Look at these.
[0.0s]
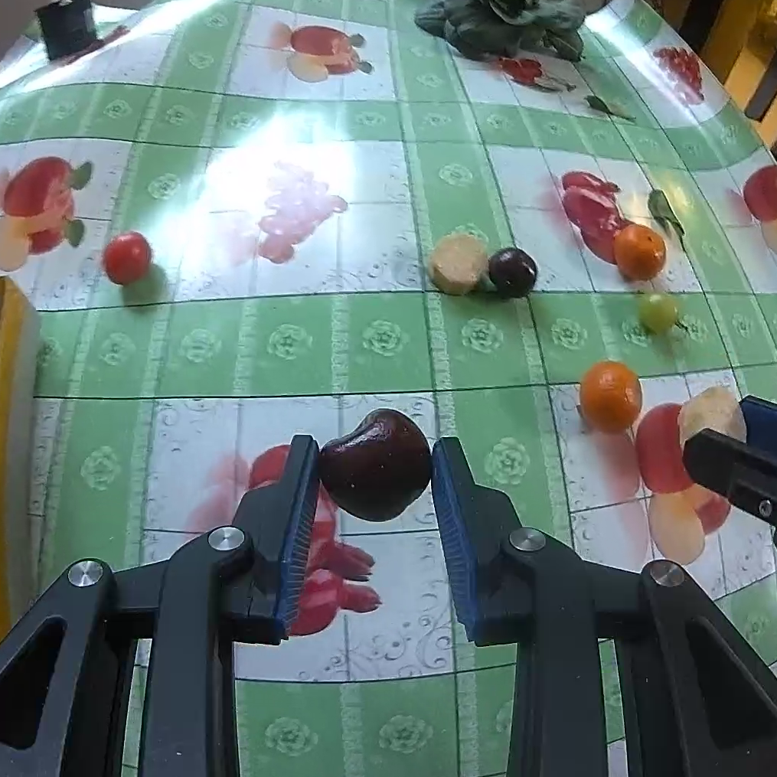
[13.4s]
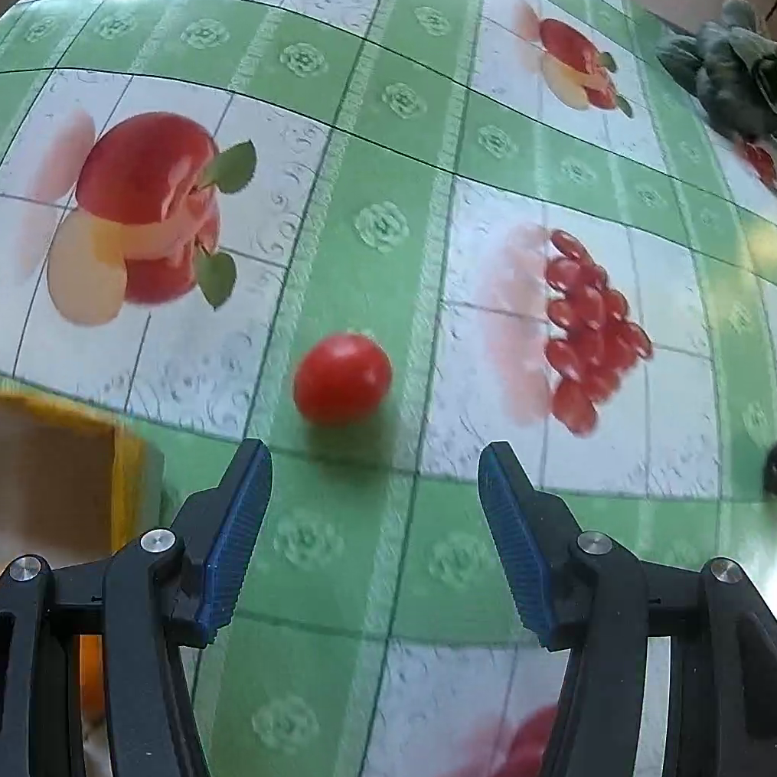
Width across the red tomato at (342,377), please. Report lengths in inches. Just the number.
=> 1.2
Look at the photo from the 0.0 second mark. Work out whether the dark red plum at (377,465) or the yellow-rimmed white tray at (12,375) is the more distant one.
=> yellow-rimmed white tray
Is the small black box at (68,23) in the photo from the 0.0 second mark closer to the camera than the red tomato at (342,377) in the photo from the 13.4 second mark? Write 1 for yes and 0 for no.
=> 0
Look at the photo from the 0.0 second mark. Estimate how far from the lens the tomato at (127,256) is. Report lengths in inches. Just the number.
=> 9.5
